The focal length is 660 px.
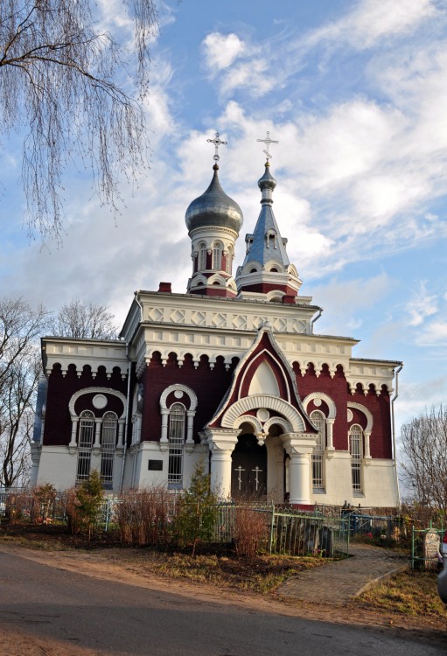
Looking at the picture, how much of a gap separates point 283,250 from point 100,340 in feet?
37.5

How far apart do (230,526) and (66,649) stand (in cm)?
789

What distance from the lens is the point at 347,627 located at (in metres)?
7.55

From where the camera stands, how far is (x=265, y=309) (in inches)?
1002

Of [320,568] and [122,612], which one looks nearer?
[122,612]

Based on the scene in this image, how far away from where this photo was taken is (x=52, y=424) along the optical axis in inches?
958

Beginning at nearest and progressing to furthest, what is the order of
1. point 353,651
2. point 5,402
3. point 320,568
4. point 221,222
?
point 353,651, point 320,568, point 221,222, point 5,402

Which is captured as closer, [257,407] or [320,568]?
[320,568]

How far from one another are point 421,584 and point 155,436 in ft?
42.9

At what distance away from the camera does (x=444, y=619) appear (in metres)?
8.48

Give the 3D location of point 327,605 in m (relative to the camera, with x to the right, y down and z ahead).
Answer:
(1.39, 3.71, 8.85)

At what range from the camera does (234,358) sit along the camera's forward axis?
2408 cm

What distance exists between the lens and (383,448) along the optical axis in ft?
86.1

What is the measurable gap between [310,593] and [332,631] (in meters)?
2.36

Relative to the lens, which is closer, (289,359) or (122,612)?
(122,612)

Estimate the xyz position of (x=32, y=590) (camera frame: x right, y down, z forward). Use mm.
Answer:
(-2454, 3383, 8523)

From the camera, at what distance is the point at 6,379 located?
38094 millimetres

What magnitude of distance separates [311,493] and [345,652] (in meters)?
17.5

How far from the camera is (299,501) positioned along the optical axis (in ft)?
70.2

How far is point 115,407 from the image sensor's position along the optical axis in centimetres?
2483

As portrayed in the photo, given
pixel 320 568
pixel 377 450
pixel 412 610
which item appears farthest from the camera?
pixel 377 450

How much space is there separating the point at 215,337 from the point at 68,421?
20.5 ft

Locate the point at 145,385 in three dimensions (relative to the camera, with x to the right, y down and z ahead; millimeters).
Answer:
(-2724, 2005, 23172)
